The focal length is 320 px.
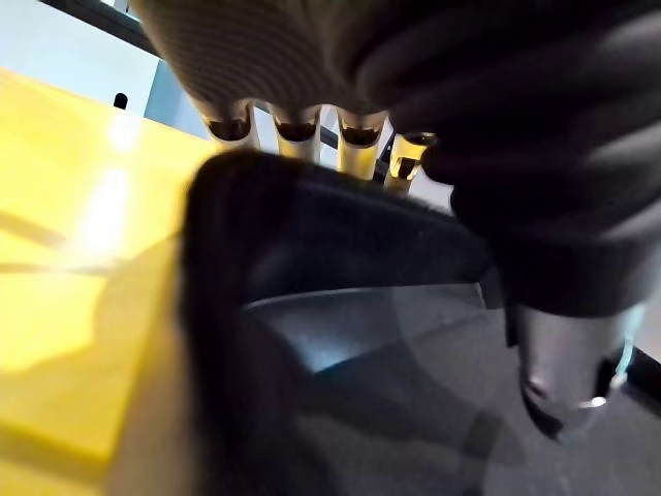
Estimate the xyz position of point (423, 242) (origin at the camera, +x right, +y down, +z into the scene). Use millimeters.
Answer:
(28, -8, 107)

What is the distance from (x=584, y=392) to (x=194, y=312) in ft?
0.310

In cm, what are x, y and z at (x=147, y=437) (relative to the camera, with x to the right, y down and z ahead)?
(-3.6, 3.3, 6.1)

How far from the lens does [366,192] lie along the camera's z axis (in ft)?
0.296

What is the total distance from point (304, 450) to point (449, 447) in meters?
0.038

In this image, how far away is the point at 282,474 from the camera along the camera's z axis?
0.198 ft

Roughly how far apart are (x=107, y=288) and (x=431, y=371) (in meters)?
0.093

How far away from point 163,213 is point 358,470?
0.466 ft

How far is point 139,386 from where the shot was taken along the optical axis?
6.9 centimetres

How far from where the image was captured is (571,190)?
45 millimetres

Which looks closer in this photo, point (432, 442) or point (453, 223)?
point (432, 442)

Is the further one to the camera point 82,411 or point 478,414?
point 478,414

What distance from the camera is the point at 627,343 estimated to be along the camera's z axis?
0.063 m

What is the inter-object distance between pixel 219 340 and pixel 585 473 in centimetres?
11.0

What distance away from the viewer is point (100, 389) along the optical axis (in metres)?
0.068

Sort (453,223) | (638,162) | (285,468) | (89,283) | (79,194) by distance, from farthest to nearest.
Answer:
(79,194) → (453,223) → (89,283) → (285,468) → (638,162)

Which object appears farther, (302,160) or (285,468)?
(302,160)

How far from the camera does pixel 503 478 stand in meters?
0.074

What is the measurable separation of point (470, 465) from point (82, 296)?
0.339 feet

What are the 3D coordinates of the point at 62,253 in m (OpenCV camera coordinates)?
(-0.074, -0.003, 0.087)

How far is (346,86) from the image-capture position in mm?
62

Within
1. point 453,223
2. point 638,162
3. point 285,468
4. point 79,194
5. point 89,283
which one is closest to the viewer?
point 638,162

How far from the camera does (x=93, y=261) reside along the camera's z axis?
8.9cm
